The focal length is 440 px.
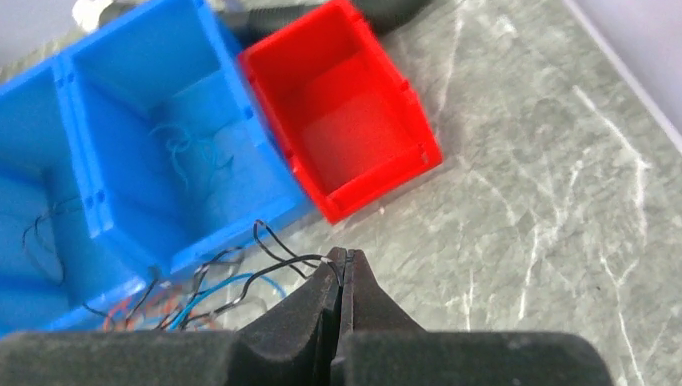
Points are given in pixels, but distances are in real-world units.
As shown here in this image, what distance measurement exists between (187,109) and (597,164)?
436 mm

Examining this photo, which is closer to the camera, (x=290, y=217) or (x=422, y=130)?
(x=422, y=130)

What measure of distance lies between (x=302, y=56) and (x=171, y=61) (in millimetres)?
149

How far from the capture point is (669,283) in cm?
33.8

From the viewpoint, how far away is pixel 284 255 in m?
0.430

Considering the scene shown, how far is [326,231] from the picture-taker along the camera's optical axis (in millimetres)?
426

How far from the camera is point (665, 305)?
0.334 m

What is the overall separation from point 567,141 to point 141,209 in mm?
397

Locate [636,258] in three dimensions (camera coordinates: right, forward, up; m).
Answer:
(0.249, 0.350, -0.055)

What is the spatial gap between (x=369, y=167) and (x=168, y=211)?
0.208m

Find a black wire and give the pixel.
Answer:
[280,260]

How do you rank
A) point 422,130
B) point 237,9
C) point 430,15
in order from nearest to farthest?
point 422,130, point 430,15, point 237,9

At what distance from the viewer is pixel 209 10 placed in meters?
0.403

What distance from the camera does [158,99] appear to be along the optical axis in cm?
51.9

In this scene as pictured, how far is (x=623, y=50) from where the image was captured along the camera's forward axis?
0.426m

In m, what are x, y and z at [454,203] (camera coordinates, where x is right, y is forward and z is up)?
(0.107, 0.403, -0.010)

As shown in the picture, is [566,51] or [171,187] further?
[171,187]

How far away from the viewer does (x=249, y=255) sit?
1.440ft
